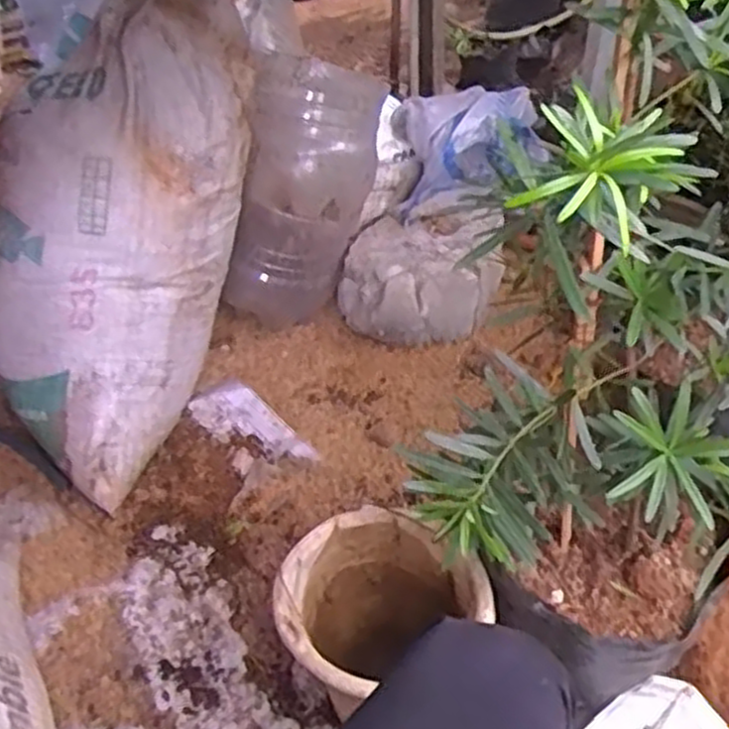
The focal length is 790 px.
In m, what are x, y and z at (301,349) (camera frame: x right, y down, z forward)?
(-0.112, -0.027, 1.391)

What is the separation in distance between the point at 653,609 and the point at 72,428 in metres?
0.778

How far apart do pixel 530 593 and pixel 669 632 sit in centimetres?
12.8

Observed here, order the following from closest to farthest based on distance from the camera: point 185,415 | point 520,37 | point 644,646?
point 644,646, point 185,415, point 520,37

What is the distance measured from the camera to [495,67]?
2069 millimetres

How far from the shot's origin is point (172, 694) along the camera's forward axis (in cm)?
91.3

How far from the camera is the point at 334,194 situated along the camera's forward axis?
1266mm

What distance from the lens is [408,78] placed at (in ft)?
5.984

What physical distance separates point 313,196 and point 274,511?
50.1 centimetres

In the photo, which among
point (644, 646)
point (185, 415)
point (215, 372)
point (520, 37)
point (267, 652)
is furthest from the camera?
point (520, 37)

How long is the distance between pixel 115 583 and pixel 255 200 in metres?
0.583

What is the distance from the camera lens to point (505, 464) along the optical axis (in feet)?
2.212

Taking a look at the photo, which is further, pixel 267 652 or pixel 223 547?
pixel 223 547

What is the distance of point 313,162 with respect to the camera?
4.025ft

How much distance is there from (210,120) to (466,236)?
1.605 feet

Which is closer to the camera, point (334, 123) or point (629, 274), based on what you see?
point (629, 274)

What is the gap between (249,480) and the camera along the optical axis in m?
1.139

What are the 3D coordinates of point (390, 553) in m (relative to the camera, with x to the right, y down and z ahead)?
(0.030, 0.219, 0.927)

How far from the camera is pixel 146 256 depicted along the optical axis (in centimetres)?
105.0

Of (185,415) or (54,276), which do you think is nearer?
(54,276)

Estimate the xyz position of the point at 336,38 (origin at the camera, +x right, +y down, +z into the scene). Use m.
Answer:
(-0.081, -0.953, 2.265)

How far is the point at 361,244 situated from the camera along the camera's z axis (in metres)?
1.405

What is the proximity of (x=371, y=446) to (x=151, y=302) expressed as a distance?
385 millimetres
